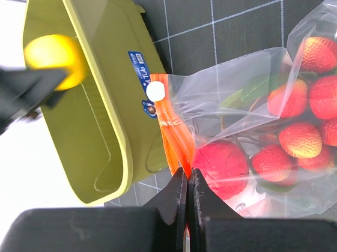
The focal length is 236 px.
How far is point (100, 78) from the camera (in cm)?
31.3
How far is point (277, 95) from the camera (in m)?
0.288
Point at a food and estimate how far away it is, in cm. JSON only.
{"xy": [318, 96], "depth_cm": 26.6}
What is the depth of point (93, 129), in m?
0.560
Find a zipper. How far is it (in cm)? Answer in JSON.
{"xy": [169, 135], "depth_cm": 13.6}
